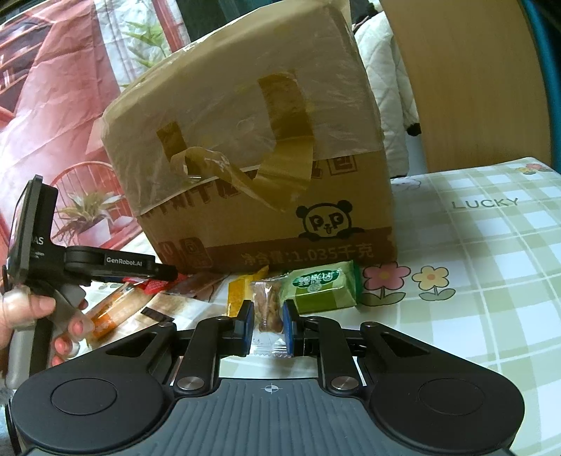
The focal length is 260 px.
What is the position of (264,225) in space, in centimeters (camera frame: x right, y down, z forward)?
(-0.5, -1.7, 23.8)

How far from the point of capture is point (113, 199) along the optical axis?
0.897 metres

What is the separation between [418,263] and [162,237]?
283 millimetres

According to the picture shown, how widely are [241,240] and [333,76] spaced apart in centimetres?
17.3

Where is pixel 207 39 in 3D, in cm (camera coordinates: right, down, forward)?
(-5.0, -16.3, 15.6)

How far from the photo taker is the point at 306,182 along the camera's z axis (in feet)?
0.499

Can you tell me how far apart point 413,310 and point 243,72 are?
213 mm

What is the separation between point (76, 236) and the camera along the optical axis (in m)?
0.816

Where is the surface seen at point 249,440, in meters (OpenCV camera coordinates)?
(-0.004, 0.038, 0.040)

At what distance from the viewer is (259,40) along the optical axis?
0.145 metres

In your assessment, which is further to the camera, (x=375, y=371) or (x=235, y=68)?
(x=235, y=68)

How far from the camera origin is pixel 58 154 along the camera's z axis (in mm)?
708

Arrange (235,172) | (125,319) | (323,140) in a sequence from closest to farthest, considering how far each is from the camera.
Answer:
(235,172)
(323,140)
(125,319)

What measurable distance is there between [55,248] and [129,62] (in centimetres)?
106.0

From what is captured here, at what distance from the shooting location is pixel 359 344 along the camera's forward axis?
83mm

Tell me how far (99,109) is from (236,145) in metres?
0.979

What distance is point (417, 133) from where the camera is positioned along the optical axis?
0.651 meters

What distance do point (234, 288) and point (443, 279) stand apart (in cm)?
18.8

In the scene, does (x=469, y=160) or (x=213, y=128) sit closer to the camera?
(x=213, y=128)

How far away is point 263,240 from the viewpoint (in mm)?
249

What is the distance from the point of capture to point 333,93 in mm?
154

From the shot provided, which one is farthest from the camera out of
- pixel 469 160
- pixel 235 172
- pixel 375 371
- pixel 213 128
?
pixel 469 160
